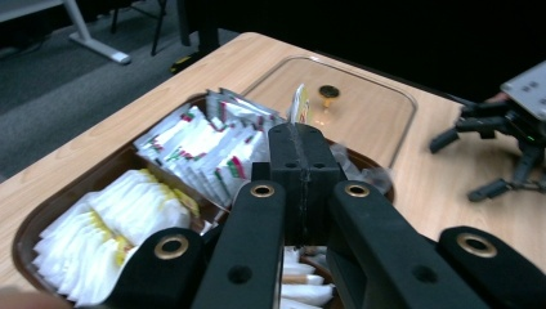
Need the camera-distance difference: point x=44, y=61 minus point x=16, y=219. Measure in inches. Answer in JSON. -> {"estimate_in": 52.9}
Compute the norm of the vector from point x=44, y=61 to point x=262, y=188. Measure in inches. Answer in JSON. -> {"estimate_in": 83.9}
How far is point x=56, y=58 from me, looking through this camera? Measure in inches. Answer in JSON. -> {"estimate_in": 65.4}
Point x=242, y=44 is how far from the camera? Measure in inches. Answer in JSON. -> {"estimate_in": 22.4}
farther from camera: point x=122, y=174 or point x=19, y=126? Answer in JSON. -> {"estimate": "point x=19, y=126"}
Depth reading at point x=262, y=188? Measure in inches. Answer in JSON. -> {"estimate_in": 3.1}
What is the distance between point x=242, y=44 and point x=16, y=219, measured point to point? Measure in inches. Answer in JSON. -> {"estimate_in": 17.9}
Judging from the image, how far is point x=19, y=126 from point x=122, y=174? Measure in inches. Answer in JSON. -> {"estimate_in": 55.8}
